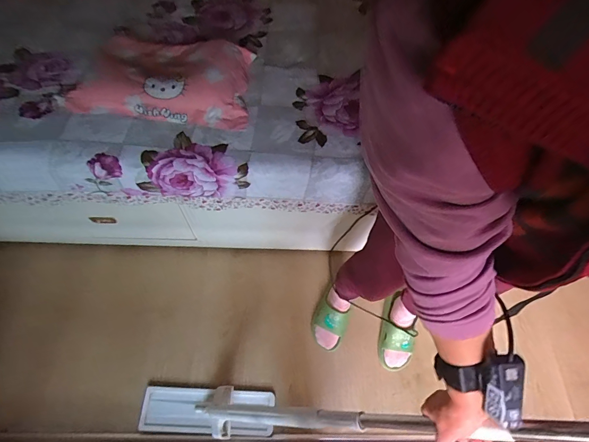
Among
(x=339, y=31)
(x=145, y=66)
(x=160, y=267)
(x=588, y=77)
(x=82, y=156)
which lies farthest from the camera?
(x=160, y=267)

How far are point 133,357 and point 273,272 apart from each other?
0.499 metres

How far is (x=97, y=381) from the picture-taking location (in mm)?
975

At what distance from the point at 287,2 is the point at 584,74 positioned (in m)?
1.225

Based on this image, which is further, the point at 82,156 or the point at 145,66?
the point at 145,66

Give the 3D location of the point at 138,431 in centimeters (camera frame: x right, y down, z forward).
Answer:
(-44.8, 60.4, 97.0)

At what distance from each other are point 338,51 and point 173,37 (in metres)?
0.506

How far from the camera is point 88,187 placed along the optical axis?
83.9 centimetres

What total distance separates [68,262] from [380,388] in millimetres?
1102

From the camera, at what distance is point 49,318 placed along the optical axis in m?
1.003

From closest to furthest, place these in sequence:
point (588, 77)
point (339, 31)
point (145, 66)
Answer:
point (588, 77), point (145, 66), point (339, 31)

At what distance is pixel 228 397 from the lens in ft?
3.045

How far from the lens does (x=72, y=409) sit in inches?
36.98

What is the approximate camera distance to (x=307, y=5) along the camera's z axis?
3.712 ft

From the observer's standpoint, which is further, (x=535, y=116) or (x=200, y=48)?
(x=200, y=48)

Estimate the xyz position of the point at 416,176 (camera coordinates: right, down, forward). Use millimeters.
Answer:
(66, -24, 182)

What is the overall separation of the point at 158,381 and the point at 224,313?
269mm

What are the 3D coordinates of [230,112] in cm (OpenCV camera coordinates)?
(-16.4, -27.7, 86.4)

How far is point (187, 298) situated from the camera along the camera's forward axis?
1.085 m

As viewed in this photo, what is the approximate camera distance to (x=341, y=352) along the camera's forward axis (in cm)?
112.5

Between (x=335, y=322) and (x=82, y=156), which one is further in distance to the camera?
(x=335, y=322)

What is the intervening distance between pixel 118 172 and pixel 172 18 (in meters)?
0.623

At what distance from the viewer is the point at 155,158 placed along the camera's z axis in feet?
2.635
